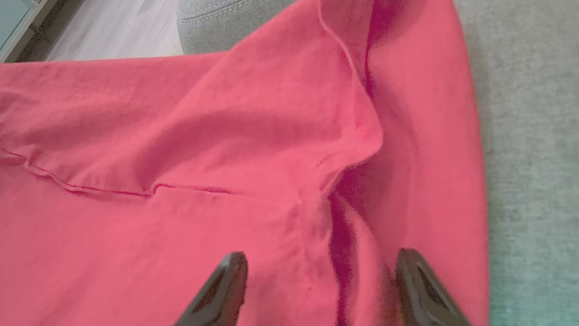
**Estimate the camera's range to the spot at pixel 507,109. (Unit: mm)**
110 millimetres.

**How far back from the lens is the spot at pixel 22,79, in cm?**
21.7 centimetres.

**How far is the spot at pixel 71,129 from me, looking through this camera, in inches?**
7.6 inches.

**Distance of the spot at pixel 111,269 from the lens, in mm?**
144 millimetres.

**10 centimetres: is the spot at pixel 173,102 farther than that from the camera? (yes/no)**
Yes.

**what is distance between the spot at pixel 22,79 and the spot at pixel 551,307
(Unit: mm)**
259 millimetres.

